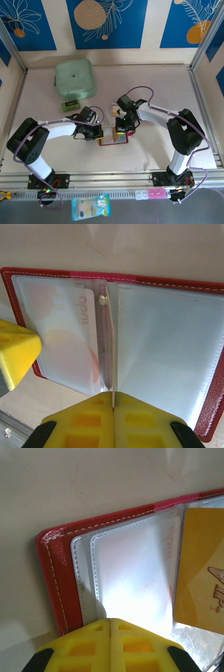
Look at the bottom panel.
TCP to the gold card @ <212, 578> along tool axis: 1 inch
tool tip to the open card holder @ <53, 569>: 2 inches
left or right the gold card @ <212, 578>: Right
